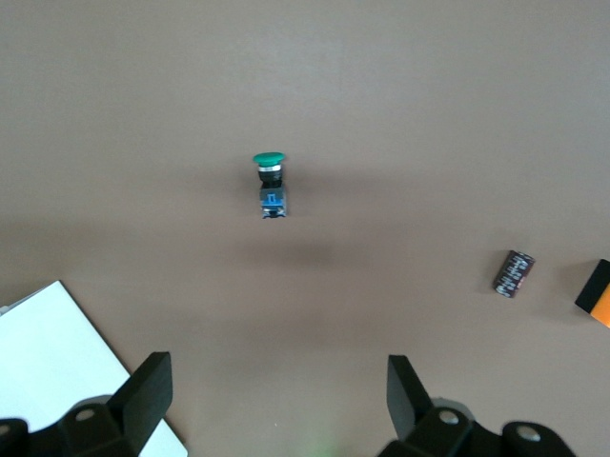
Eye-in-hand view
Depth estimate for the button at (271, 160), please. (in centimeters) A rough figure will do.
44cm.

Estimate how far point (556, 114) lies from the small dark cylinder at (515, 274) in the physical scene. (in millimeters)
213mm.

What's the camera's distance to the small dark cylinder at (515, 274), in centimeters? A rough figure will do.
50cm.

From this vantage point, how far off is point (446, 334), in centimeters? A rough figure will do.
55cm.

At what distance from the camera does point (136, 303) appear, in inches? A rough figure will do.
21in.

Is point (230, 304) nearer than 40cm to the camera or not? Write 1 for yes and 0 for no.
0

